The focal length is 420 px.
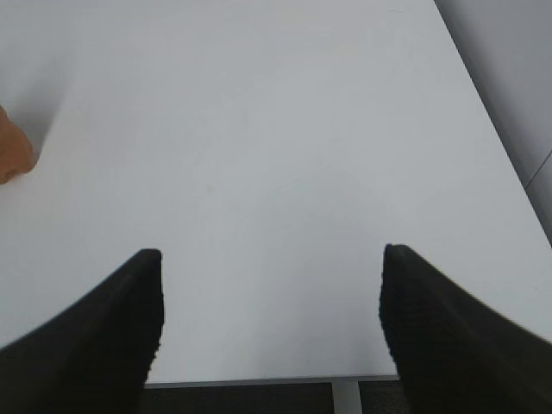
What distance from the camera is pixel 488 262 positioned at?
388 mm

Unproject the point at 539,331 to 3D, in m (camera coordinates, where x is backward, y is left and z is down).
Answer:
(-0.352, -0.216, 0.116)

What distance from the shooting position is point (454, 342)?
7.8 centimetres

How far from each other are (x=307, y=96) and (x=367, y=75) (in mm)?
87

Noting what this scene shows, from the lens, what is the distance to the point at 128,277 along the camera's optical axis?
0.099 meters

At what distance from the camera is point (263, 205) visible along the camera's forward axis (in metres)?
0.426

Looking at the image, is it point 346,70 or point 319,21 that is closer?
point 346,70

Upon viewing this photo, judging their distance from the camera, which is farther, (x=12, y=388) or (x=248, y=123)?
(x=248, y=123)

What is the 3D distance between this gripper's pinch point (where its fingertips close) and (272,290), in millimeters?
260

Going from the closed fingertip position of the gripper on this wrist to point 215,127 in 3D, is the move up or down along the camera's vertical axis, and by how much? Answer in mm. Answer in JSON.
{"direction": "up", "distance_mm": 100}

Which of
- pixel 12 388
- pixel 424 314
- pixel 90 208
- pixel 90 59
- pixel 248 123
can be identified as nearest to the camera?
pixel 12 388

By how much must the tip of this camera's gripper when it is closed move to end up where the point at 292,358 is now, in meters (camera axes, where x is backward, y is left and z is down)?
(-0.219, -0.013, 0.108)

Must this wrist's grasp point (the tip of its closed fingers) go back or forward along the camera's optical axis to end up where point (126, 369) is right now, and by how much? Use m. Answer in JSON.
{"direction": "back", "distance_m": 0.027}

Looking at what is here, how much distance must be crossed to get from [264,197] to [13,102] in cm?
33.7

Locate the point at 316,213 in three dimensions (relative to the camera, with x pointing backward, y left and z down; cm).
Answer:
(-42.0, -3.8, 2.2)

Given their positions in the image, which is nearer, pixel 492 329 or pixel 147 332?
pixel 492 329

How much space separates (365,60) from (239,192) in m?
0.264

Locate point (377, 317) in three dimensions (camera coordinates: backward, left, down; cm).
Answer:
(-35.9, -8.4, 10.7)

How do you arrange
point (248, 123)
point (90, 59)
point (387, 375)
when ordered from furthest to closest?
point (90, 59), point (248, 123), point (387, 375)

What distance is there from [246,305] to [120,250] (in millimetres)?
131

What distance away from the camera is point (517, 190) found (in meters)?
0.435

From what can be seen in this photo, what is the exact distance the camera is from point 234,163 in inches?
18.06

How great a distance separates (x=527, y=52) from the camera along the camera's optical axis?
0.498 m

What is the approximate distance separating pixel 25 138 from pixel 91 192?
3.47 inches

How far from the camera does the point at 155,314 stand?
11.2cm

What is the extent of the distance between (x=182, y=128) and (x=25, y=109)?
7.61 inches

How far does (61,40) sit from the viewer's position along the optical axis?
0.588 metres
